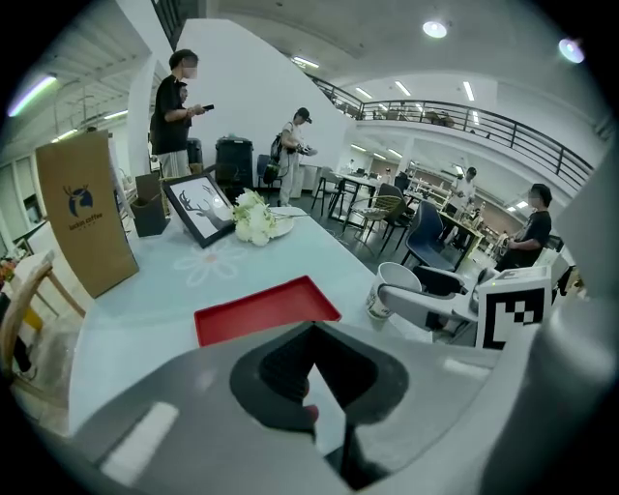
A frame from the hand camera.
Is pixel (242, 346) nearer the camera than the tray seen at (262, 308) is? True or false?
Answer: true
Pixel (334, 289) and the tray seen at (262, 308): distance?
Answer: around 13.5 cm
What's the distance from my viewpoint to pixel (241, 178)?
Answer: around 199.4 cm
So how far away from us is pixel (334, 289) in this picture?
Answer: around 27.3 cm
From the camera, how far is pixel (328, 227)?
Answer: around 210.5 cm
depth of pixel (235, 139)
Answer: around 167.0 cm
